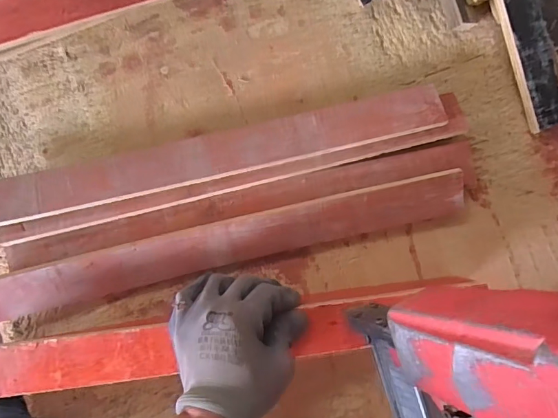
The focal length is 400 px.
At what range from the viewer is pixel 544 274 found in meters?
0.478

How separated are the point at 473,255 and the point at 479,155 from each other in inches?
4.53

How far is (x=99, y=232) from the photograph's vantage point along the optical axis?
421 millimetres

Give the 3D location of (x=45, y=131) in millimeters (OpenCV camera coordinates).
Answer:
(-260, -86, 433)

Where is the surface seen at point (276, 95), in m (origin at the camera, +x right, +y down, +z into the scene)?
(-0.003, -0.127, 0.452)

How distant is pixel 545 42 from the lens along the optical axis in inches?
17.92

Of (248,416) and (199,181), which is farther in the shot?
(199,181)

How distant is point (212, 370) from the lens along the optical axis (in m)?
0.326

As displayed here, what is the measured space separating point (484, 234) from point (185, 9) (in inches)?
16.65

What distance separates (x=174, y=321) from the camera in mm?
367

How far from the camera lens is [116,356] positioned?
37.2 centimetres

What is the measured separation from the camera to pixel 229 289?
14.56 inches

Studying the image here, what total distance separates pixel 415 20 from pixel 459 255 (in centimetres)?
27.4

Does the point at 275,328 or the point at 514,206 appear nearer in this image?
the point at 275,328

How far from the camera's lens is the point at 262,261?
446 millimetres

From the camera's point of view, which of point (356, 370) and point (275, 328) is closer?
point (275, 328)

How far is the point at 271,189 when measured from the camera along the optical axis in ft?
1.437

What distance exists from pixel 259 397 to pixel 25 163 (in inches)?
13.82

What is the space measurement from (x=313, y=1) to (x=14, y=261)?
434 mm

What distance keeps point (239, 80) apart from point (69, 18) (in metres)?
0.187

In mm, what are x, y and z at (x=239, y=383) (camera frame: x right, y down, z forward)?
(-32, 138, 316)

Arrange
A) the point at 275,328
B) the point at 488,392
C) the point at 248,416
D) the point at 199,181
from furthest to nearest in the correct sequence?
1. the point at 199,181
2. the point at 275,328
3. the point at 248,416
4. the point at 488,392

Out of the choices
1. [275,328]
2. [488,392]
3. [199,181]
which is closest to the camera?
[488,392]
